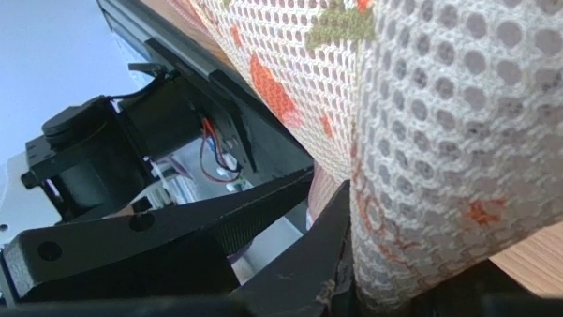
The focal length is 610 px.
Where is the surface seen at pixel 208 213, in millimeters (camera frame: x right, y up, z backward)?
(-28, -22, -255)

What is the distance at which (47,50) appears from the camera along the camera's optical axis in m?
0.830

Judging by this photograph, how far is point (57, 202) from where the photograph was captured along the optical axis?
516 millimetres

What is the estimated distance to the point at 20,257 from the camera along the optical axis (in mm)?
231

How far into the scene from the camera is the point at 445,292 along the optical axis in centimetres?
7.9

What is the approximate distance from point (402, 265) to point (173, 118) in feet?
1.609

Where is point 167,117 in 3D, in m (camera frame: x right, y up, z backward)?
(-0.097, 0.037, -0.555)

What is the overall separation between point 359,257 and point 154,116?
0.481 meters

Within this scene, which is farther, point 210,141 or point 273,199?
point 210,141

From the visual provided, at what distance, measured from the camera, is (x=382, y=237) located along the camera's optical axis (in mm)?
82

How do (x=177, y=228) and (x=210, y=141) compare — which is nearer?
(x=177, y=228)

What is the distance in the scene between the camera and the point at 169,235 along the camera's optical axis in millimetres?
248

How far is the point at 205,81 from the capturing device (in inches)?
21.04

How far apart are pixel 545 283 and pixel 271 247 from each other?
1.468 ft

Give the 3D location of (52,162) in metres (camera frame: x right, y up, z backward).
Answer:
(-0.172, -0.002, -0.506)

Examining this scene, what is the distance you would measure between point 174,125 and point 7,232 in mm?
151

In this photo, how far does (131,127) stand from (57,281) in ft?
1.085

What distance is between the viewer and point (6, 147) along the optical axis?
2.800 ft

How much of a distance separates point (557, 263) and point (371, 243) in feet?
0.540

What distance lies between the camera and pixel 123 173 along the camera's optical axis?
0.531 meters
